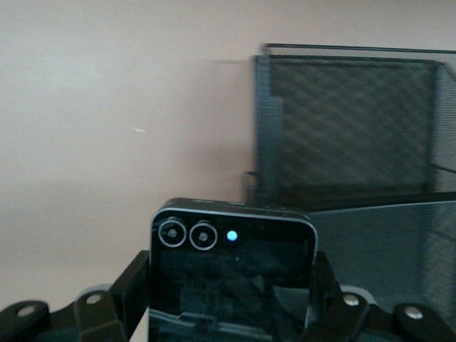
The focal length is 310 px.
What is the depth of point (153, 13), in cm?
33.4
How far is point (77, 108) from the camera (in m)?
0.333
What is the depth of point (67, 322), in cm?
10.3
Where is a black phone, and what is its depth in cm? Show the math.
Position in the image: (232, 263)
Endpoints: (150, 269), (311, 273)
Span in the image = sqrt((311 - 150)**2 + (273 - 269)**2) = 161 px
True span ~ 7.0 cm
Depth = focal length * true span / span in the image = 310 * 7.0 / 161 = 13.5 cm
